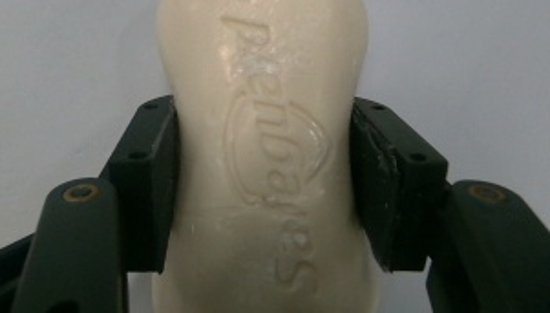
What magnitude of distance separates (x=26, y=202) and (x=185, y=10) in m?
0.071

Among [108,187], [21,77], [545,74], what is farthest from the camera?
[545,74]

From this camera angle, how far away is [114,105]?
0.353 feet

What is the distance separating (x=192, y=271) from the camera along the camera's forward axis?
0.079 m

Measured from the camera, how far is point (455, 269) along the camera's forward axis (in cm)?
7.0

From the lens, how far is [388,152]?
0.078 metres

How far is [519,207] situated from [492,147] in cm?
5.5

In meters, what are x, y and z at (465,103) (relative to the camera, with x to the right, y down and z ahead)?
(0.055, -0.016, 0.121)

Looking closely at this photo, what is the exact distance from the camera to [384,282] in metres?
0.117

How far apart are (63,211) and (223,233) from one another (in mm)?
29

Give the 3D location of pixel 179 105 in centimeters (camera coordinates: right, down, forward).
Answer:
(-2.0, -1.1, 8.3)

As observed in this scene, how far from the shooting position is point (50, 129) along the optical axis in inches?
4.14

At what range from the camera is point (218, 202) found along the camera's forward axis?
7.6 cm

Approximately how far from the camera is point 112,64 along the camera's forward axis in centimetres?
10.8

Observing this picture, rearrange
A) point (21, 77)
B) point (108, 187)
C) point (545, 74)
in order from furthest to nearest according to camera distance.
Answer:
point (545, 74) > point (21, 77) > point (108, 187)

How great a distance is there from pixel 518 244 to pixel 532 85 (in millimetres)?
80

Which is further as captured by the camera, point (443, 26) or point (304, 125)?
point (443, 26)

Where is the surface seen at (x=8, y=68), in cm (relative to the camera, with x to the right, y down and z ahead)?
(-7.5, -2.5, 10.3)

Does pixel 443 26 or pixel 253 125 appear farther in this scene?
pixel 443 26

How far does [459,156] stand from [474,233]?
6.1cm

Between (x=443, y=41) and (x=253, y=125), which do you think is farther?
(x=443, y=41)

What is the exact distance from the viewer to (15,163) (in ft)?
0.340
